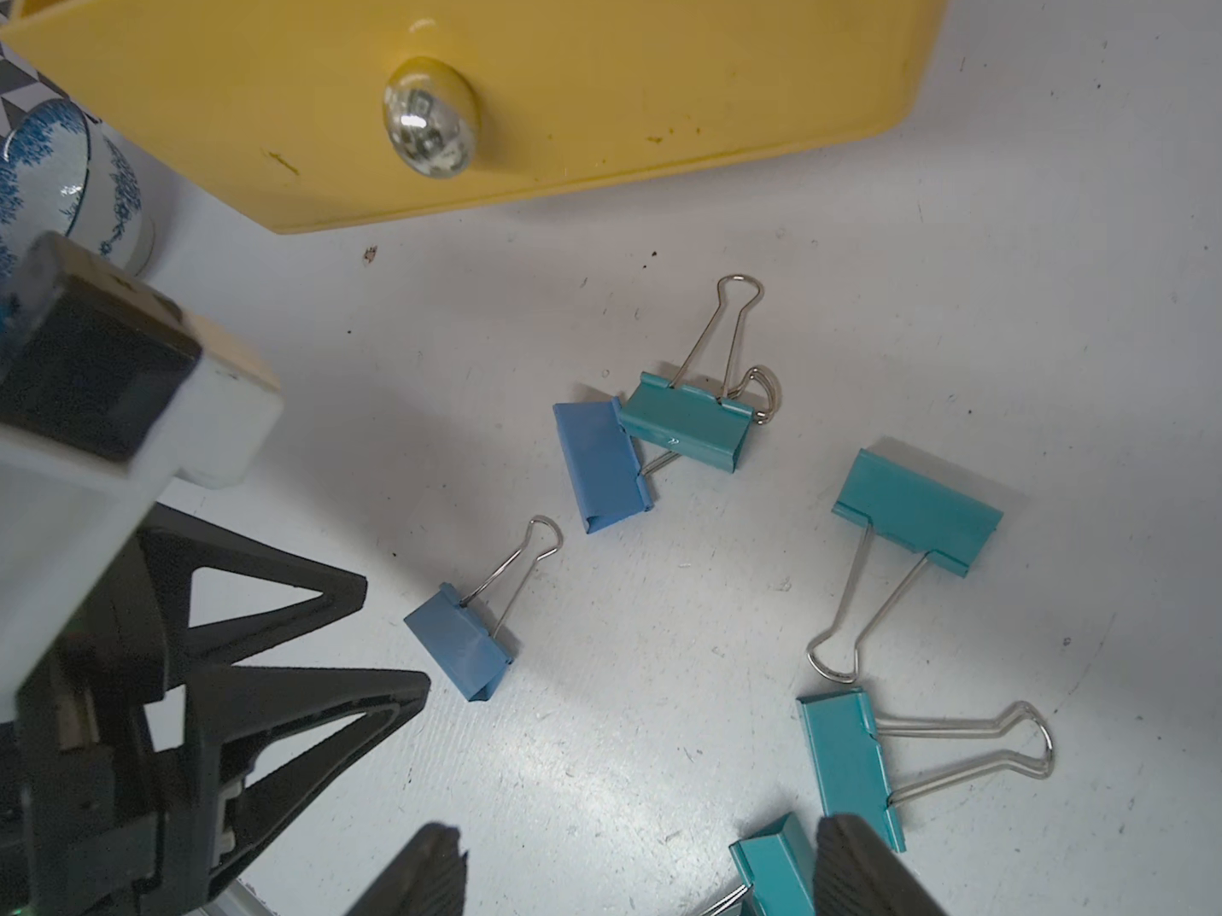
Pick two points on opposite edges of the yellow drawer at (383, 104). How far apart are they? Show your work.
Physical size: about 21.4 cm
Edges: (83, 104), (910, 104)
Size in the image = 910 - 83 = 827 px
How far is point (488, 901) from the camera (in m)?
0.24
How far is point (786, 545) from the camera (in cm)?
22.4
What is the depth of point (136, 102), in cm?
15.6
